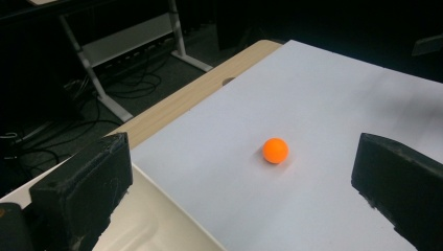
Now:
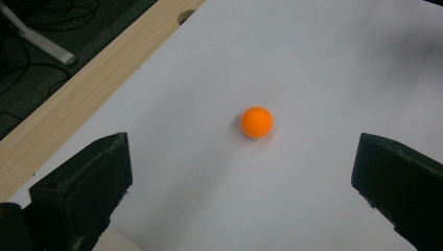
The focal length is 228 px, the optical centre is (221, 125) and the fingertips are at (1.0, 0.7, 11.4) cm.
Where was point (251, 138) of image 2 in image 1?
[271, 163]
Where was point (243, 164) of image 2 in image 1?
[263, 184]
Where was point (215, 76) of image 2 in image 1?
[245, 119]
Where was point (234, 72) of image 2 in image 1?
[260, 118]
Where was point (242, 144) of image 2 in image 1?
[263, 169]
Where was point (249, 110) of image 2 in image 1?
[268, 140]
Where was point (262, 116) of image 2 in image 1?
[279, 145]
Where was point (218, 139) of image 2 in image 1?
[243, 163]
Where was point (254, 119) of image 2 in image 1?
[273, 147]
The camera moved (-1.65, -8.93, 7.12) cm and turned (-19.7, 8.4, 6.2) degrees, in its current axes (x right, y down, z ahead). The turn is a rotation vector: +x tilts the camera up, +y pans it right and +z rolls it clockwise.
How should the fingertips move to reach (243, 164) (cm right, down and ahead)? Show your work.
Same point in image 1: (263, 184)
Lens distortion: small
Without the rotation = (263, 184) rotated by (19.7, -8.4, -6.2) degrees = (230, 101)
Parallax in y = 101 - 164 = -63 px
Pixels from centre = 101 - 125 = -24 px
Depth = (focal length * move down - pixels from centre * move ahead) / parallax = (228 * (-8.93) - (-24) * 7.12) / (-63) = (-2036.04 - (-170.88)) / (-63) = -1865.16 / (-63) = 29.6 cm
Right of the camera = (x - centre x) * depth / focal length = (243 - 221) * 29.6 / 228 = 2.9 cm
Down from the camera = (y - centre y) * depth / focal length = (164 - 125) * 29.6 / 228 = 5.1 cm
Offset = (right, down, depth) - fingertips = (2.9, 5.1, 29.6) - (1.0, 0.7, 11.4) = (1.9, 4.4, 18.2) cm
Between the fingers? no
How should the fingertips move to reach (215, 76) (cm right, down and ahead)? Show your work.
Same point in image 1: (245, 119)
Lens distortion: small
Without the rotation = (245, 119) rotated by (19.7, -8.4, -6.2) degrees = (206, 36)
Parallax in y = 36 - 76 = -40 px
Pixels from centre = 36 - 125 = -89 px
Depth = (focal length * move down - pixels from centre * move ahead) / parallax = (228 * (-8.93) - (-89) * 7.12) / (-40) = (-2036.04 - (-633.68)) / (-40) = -1402.36 / (-40) = 35.1 cm
Right of the camera = (x - centre x) * depth / focal length = (215 - 221) * 35.1 / 228 = -0.9 cm
Down from the camera = (y - centre y) * depth / focal length = (76 - 125) * 35.1 / 228 = -7.5 cm
Offset = (right, down, depth) - fingertips = (-0.9, -7.5, 35.1) - (1.0, 0.7, 11.4) = (-1.9, -8.2, 23.7) cm
Between the fingers? no
